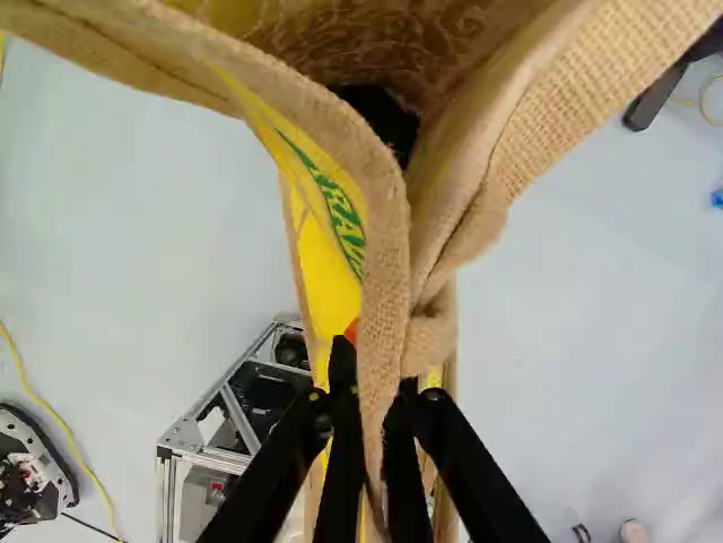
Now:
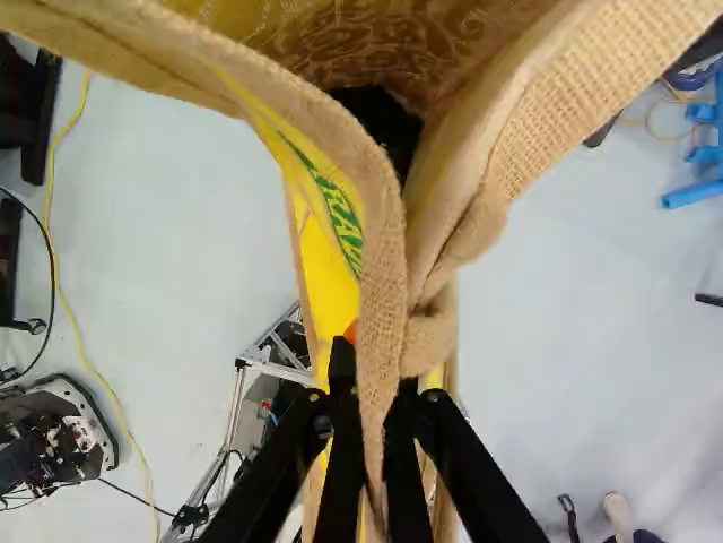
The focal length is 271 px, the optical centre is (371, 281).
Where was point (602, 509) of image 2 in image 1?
[619, 536]
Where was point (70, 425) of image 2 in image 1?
[17, 464]
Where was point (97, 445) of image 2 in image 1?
[51, 483]
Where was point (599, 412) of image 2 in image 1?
[624, 440]
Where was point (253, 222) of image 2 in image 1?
[214, 225]
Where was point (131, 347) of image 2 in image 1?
[78, 375]
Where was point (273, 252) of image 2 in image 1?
[241, 262]
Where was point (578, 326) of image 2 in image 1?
[608, 346]
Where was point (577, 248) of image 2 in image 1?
[612, 255]
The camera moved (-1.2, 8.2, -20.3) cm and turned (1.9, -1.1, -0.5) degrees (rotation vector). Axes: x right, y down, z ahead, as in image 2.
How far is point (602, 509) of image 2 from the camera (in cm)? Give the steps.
In image 1: (619, 536)
Lens distortion: too large to triangulate
Depth by eye ≈ 134.5 cm
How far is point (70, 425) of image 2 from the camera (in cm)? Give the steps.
In image 1: (17, 464)
Lens distortion: too large to triangulate
Depth by eye ≈ 118.4 cm
